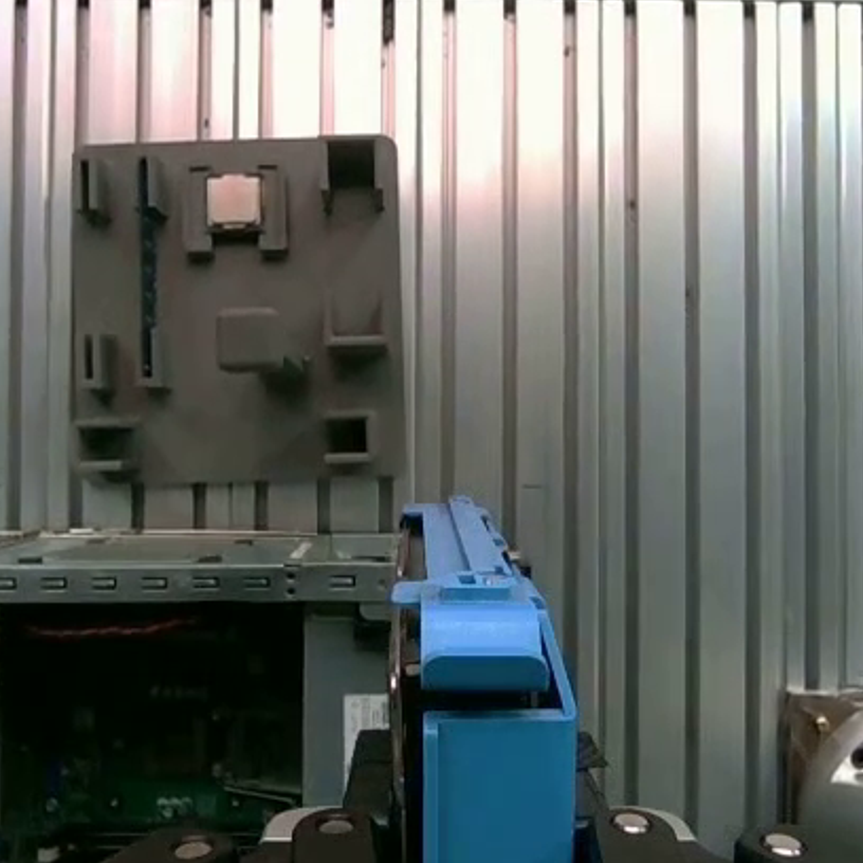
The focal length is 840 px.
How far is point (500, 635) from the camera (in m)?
0.12
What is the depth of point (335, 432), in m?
0.52
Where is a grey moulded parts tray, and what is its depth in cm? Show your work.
Pixel: (237, 265)
Endpoints: (230, 142), (241, 479)
Apparent span = √((241 − 230)² + (479 − 142)²) = 337 px
True span ≈ 21.5 cm
Distance from the camera = focal length × true span ÷ apparent span = 840 × 21.5 ÷ 337 = 53.6 cm
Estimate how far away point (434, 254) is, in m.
0.55
